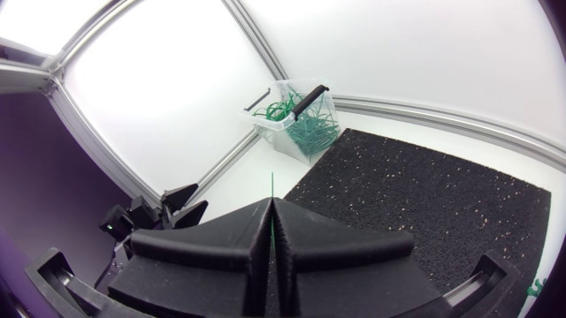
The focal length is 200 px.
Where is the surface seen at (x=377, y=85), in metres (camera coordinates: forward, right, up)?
(0.504, 0.294, 0.183)

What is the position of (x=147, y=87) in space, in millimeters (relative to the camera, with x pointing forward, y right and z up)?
(583, -448, 216)

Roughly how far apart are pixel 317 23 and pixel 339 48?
98mm

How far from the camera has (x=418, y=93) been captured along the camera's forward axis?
404 millimetres

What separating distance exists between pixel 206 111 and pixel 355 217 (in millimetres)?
618

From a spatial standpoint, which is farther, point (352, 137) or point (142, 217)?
point (352, 137)

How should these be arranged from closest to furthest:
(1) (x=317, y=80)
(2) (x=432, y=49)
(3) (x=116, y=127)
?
(2) (x=432, y=49)
(1) (x=317, y=80)
(3) (x=116, y=127)

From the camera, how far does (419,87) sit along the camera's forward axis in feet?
1.282

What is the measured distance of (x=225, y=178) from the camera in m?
0.735

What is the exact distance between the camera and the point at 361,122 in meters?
0.554

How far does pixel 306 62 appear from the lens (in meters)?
0.666

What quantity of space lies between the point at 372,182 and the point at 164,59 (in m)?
0.739

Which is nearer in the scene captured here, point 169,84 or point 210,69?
point 169,84

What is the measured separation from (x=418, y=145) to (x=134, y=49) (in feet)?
2.935

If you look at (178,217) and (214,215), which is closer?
(178,217)

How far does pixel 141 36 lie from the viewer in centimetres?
51.5

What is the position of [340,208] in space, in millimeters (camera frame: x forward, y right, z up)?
(379, 134, -121)

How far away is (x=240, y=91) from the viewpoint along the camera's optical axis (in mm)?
768

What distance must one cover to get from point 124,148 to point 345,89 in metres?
0.809

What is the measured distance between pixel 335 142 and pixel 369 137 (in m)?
0.096

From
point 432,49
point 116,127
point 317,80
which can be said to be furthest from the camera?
point 116,127

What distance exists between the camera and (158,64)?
1.907 ft

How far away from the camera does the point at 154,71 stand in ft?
1.901
